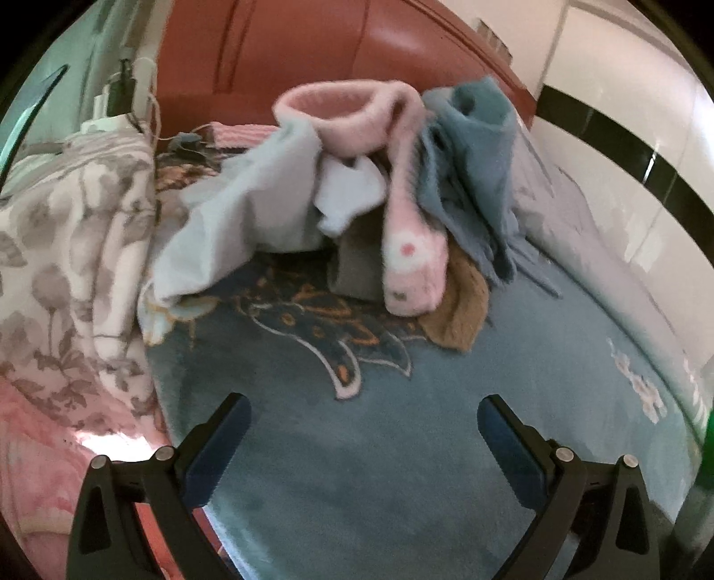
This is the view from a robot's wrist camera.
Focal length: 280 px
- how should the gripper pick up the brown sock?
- pinch a fold and lift gently
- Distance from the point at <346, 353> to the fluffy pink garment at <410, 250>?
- 0.08 m
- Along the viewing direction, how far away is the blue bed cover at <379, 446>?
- 0.13 m
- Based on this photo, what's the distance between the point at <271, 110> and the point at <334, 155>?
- 0.42 m
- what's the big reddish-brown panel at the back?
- it looks like the headboard of the bed.
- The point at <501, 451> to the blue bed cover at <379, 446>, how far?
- 0.07 m
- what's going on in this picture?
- a robot gripper is reaching over a bed where a pile of socks and other clothes is lying near the headboard.
